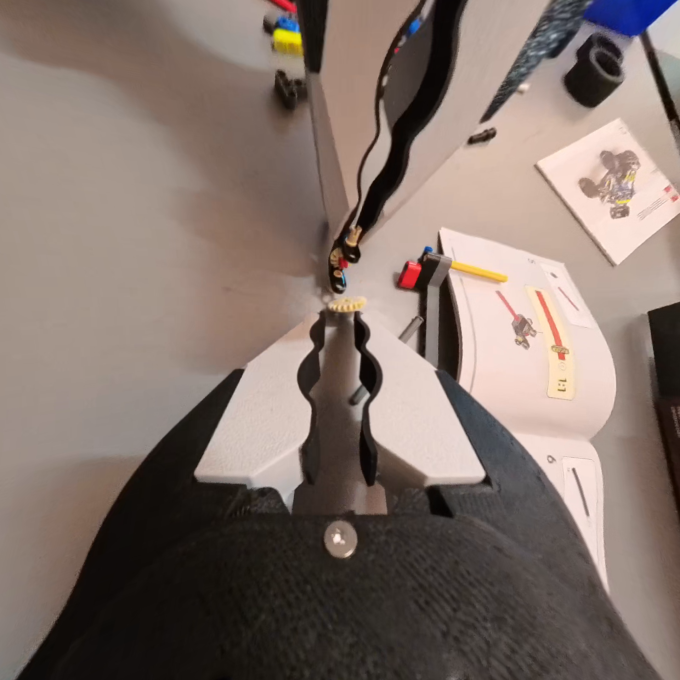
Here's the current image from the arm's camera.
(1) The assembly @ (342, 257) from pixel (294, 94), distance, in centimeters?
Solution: 12.5
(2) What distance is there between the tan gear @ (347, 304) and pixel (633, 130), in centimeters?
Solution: 36.9
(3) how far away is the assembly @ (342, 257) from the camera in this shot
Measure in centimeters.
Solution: 14.2
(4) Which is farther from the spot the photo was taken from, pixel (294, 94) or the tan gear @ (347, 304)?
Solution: pixel (294, 94)
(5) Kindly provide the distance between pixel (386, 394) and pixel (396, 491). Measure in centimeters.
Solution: 2.5
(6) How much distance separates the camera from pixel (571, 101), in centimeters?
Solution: 27.0
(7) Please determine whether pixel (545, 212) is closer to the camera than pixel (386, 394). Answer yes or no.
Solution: no
